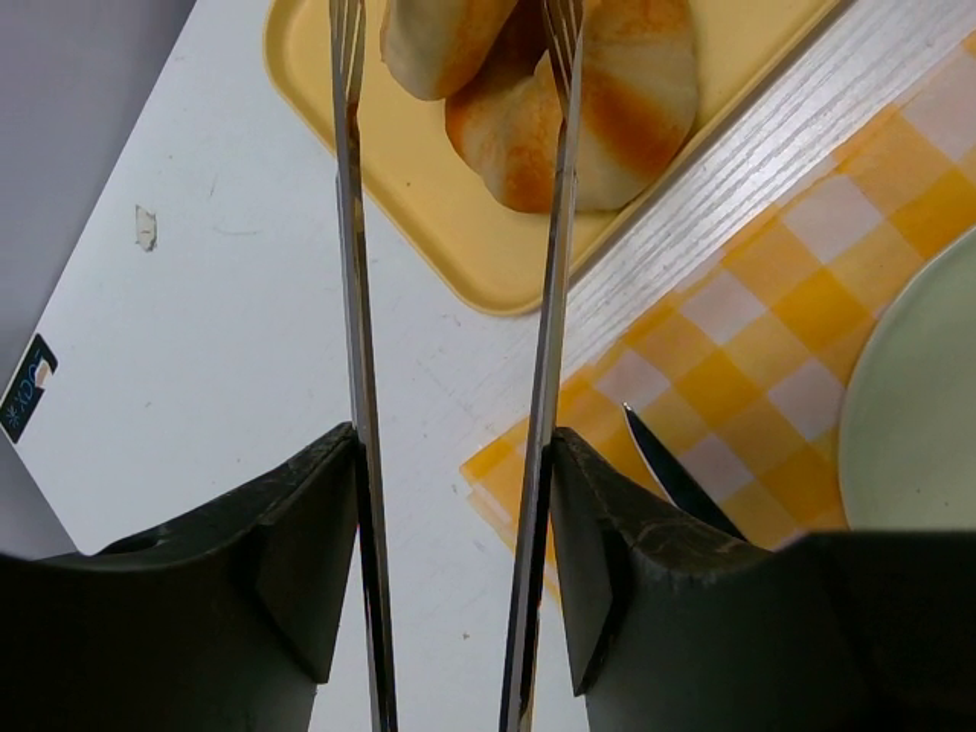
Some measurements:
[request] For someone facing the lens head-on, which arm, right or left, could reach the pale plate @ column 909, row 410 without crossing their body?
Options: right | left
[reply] left
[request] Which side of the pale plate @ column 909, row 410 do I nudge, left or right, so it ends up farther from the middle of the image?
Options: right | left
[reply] left
